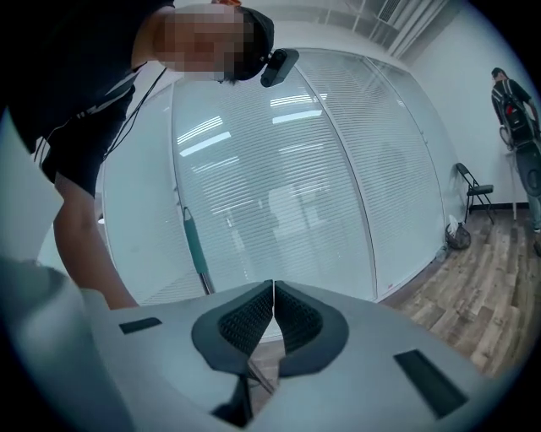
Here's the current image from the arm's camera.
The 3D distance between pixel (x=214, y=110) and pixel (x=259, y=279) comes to 117.2 centimeters.
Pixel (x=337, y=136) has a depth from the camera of 70.9 centimeters.
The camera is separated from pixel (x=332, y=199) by 69.9 centimeters.
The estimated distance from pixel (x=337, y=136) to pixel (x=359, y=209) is 50.0 centimeters.
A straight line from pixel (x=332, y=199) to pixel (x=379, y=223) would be 37.5 centimeters long.
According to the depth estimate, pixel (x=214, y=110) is 71.6 centimeters from the camera.
